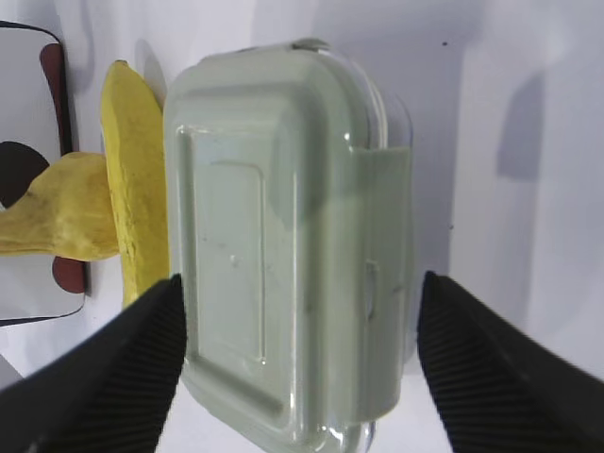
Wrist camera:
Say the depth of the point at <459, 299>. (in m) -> That's 0.101 m.
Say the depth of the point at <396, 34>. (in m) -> That's 0.180 m.
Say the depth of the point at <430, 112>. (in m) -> That's 0.174 m.
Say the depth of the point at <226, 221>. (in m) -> That's 0.168 m.
